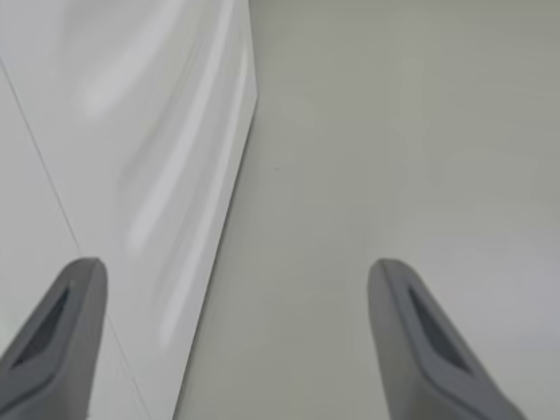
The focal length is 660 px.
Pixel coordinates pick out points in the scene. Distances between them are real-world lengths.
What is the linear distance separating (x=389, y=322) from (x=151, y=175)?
12.65 inches

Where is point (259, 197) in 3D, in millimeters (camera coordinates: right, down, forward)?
(-23, -12, 665)

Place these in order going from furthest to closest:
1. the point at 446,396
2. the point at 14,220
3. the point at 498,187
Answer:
the point at 498,187 > the point at 14,220 > the point at 446,396

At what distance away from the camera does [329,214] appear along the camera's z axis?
64.8 cm

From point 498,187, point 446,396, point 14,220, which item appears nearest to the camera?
point 446,396

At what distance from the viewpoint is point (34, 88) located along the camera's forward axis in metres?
0.255

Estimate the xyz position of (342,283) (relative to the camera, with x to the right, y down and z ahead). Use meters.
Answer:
(0.053, 0.066, 0.589)

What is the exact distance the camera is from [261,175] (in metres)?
0.685

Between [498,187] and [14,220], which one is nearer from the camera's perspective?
[14,220]

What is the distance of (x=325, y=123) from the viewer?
743 millimetres

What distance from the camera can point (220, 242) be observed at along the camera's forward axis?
24.32 inches

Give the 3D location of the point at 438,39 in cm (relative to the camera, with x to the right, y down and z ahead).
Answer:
(19.5, -21.3, 85.4)

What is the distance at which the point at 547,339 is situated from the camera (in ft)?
1.765

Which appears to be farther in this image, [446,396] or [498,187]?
[498,187]

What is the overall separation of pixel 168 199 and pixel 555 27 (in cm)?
62.6

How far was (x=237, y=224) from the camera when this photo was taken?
2.097ft

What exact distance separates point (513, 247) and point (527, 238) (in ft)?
0.054

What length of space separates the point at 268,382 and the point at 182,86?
9.40 inches

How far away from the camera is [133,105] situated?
36.3 centimetres

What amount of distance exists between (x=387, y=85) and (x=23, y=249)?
1.990 feet

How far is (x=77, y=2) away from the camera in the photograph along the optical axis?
0.288 metres

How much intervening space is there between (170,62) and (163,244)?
0.391ft
